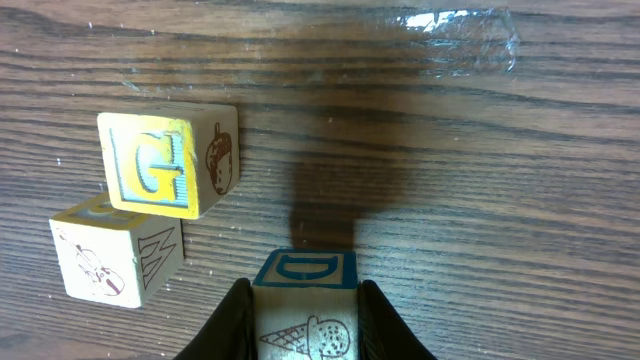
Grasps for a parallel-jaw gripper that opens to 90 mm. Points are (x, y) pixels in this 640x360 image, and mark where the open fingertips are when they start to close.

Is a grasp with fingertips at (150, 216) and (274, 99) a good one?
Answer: No

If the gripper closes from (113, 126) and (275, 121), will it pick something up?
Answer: Yes

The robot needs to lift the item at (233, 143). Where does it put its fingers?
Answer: [[126, 33], [266, 242]]

